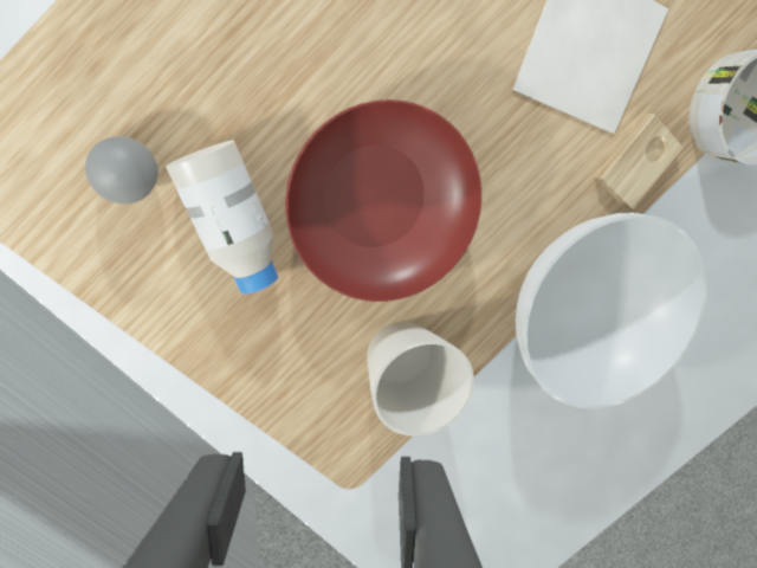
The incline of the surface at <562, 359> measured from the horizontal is 44 deg.
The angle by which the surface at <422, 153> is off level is 27 deg.
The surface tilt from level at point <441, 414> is 82 deg.
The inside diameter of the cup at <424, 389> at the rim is 8 centimeters.
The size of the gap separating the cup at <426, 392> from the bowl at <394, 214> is 3 centimeters.
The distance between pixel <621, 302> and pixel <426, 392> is 21 centimeters.
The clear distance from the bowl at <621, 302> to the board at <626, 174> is 2 centimeters.
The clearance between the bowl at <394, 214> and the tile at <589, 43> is 7 centimeters.
